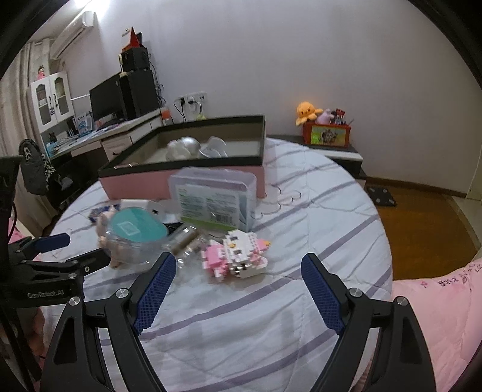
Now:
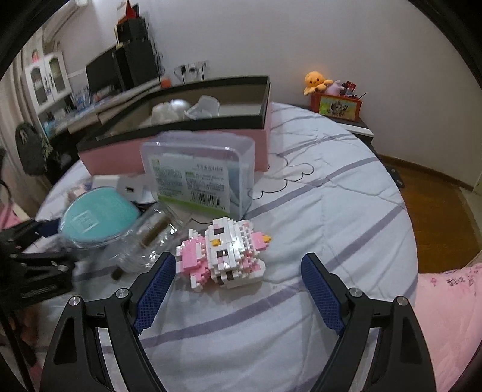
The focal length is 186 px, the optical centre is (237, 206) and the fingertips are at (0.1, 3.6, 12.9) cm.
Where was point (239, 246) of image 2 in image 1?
[249, 247]
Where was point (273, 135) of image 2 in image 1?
[269, 168]
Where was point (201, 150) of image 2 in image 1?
[218, 182]
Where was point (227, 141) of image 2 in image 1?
[237, 177]
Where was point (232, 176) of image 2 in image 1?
[241, 202]
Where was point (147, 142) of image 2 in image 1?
[174, 175]
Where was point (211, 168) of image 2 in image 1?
[226, 196]
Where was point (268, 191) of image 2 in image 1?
[266, 213]
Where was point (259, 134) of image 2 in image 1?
[259, 169]
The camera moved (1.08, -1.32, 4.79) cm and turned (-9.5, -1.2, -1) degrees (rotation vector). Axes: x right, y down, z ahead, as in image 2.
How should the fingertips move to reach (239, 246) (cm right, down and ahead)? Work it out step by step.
Same point in image 1: (249, 247)
Lens distortion: small
With the camera's turn undone = (249, 247) rotated by (9.5, 1.2, 1) degrees = (252, 216)
Disparity in y = 216 - 246 = -30 px
Pixels from centre = 216 - 206 = 10 px
Depth = (focal length × move down - pixels from centre × move ahead) / disparity = (186 × (-1.32) - 10 × 4.79) / (-30) = (-245.52 - 47.9) / (-30) = -293.42 / (-30) = 9.8 cm
Right of the camera = (x - centre x) × depth / focal length = (239 - 237) × 9.8 / 186 = 0.1 cm
Down from the camera = (y - centre y) × depth / focal length = (246 - 206) × 9.8 / 186 = 2.1 cm
From the fingertips = (right, down, depth) - fingertips = (0.1, 2.1, 9.8) - (0.1, 3.6, 12.9) = (0.0, -1.5, -3.1) cm
If I closed now, would that point be between the fingertips? no
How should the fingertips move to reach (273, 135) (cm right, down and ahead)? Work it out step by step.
Same point in image 1: (269, 168)
Lens distortion: small
With the camera's turn undone = (269, 168) rotated by (9.5, 1.2, 1) degrees = (276, 135)
Disparity in x = 276 - 273 = 3 px, too small to triangulate
Depth ≈ 21.8 cm
Right of the camera ≈ 4.6 cm
Down from the camera ≈ -8.9 cm
From the fingertips = (right, down, depth) - fingertips = (4.6, -8.9, 21.8) - (0.1, 3.6, 12.9) = (4.5, -12.5, 8.9) cm
If I closed now, would that point be between the fingertips? no
